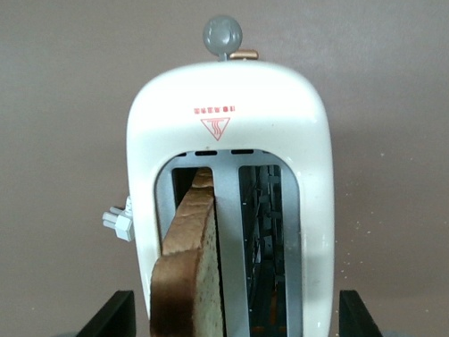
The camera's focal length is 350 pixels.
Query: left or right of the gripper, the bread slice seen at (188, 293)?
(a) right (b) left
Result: b
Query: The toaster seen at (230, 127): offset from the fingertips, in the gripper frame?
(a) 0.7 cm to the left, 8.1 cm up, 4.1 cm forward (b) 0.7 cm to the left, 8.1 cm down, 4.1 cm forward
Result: a
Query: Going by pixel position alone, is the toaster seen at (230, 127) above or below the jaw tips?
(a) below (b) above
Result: b
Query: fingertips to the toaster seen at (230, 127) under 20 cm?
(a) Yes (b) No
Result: a
